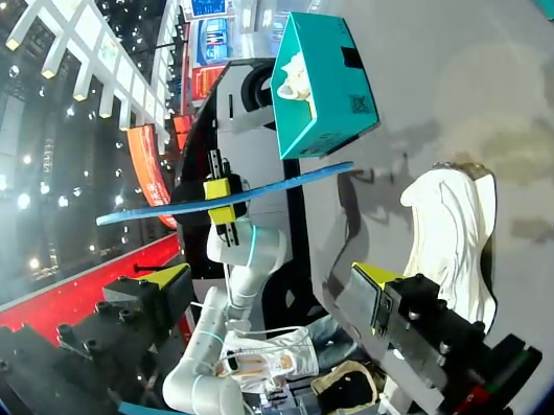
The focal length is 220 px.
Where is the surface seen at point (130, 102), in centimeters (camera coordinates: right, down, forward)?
(-467.4, -321.9, 532.4)

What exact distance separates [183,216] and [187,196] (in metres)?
0.032

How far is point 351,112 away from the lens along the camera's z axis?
0.379m

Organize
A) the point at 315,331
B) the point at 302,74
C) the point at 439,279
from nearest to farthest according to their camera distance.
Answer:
the point at 439,279, the point at 302,74, the point at 315,331

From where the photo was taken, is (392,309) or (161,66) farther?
(161,66)

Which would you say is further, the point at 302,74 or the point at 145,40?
the point at 145,40

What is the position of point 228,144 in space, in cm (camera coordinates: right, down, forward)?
(-59.8, -76.7, 260.3)

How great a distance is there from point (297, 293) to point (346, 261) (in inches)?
92.70

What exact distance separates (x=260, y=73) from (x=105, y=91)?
5.322 m

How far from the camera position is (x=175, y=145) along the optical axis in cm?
618.6

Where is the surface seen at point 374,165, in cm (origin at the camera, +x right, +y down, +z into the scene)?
(21.3, -8.8, 44.3)

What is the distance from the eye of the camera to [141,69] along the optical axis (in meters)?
5.429

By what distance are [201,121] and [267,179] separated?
111.3cm

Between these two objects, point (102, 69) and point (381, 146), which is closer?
point (381, 146)

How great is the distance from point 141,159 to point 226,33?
4739 mm

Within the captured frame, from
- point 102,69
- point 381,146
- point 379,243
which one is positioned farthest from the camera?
point 102,69

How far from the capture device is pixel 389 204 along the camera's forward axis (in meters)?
0.410

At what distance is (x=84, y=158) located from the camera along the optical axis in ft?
13.213

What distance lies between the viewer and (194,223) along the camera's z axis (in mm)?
311

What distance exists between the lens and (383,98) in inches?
14.12

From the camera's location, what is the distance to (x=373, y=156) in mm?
438

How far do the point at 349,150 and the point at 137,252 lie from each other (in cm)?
728.6

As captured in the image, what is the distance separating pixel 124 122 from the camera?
5299 mm
